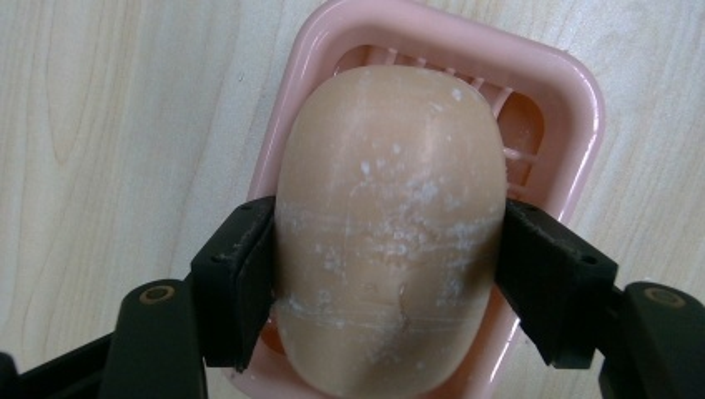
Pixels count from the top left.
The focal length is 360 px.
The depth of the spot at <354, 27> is 9.8 centimeters.
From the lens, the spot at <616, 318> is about 6.5 centimeters away.
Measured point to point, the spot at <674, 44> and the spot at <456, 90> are 9.4 centimeters apart.
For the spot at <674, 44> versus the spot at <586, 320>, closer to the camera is the spot at <586, 320>.
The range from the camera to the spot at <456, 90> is 7.9 centimeters.
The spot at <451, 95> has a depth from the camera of 7.8 centimeters.
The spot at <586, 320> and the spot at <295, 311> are 5.9 centimeters apart.
